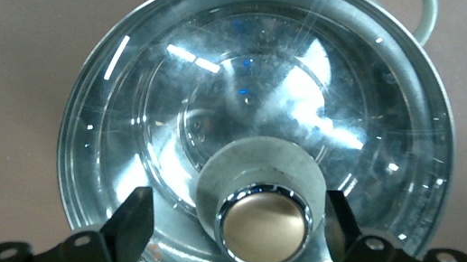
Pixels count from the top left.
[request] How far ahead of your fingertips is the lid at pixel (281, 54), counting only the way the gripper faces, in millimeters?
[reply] 139 mm.
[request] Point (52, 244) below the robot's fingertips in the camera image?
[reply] Yes.
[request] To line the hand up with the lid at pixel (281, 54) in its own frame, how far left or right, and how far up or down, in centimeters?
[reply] Right 2.7 cm, up 7.2 cm.
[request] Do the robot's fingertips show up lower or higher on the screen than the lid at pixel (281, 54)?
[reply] Lower.
